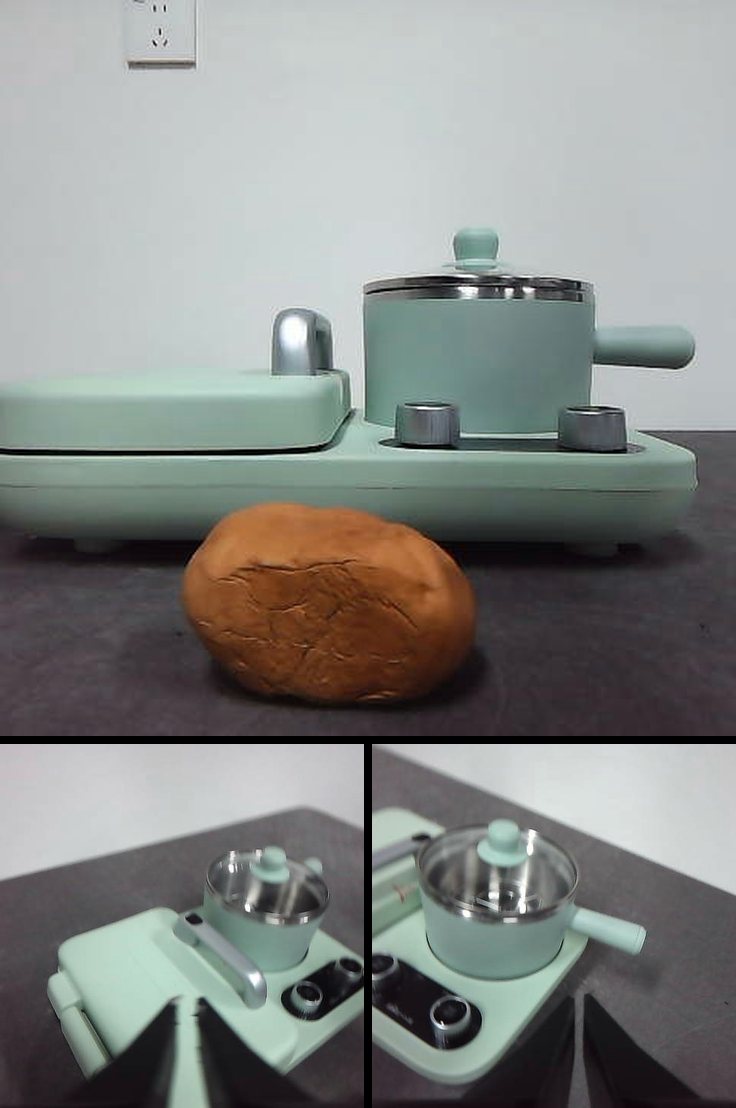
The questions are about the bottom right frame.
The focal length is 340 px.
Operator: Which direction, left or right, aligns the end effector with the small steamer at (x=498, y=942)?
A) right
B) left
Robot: B
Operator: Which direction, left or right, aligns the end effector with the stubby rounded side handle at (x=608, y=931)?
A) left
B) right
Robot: B
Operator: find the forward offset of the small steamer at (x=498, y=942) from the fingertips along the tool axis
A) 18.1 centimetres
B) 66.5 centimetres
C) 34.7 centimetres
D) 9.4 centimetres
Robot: A
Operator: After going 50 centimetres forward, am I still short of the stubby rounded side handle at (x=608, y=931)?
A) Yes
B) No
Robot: B
